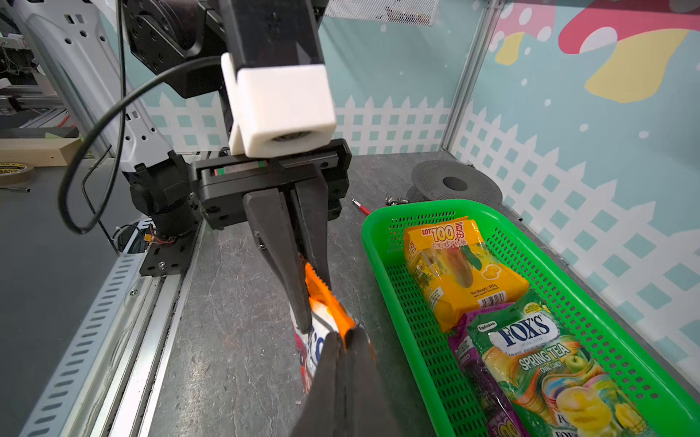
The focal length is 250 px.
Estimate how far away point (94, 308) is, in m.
0.36
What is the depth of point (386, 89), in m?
0.73
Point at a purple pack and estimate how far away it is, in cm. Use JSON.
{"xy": [492, 407], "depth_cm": 28.2}
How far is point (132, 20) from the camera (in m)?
0.20
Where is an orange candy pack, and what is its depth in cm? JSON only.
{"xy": [465, 281], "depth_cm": 37.0}
